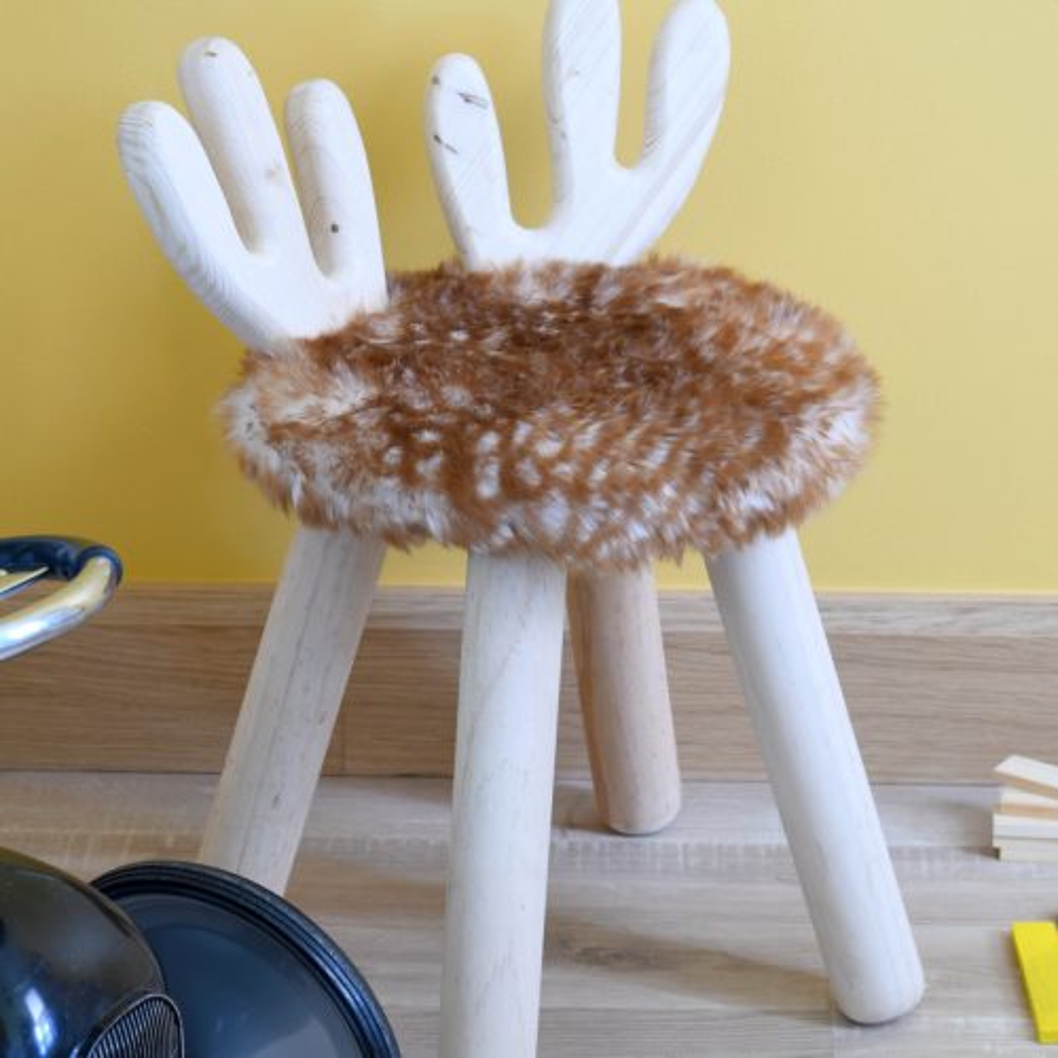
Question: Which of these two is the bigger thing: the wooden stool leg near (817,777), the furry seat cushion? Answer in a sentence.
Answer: Between the wooden stool leg near (817,777) and the furry seat cushion, the one that would be longer end to end is the furry seat cushion.

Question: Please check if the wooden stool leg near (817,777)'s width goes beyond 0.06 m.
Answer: No

